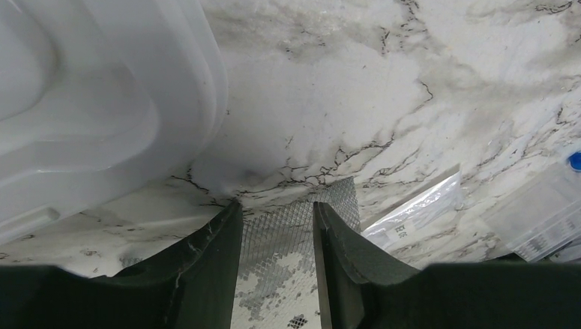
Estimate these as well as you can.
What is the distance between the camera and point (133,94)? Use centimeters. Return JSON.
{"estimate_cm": 8.4}
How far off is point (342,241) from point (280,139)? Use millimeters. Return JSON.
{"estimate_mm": 52}
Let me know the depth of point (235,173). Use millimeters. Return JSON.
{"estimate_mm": 134}
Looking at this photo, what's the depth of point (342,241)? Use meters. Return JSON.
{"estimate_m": 0.094}
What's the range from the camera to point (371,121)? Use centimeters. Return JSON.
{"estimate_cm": 14.2}
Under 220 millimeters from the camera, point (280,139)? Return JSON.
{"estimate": true}
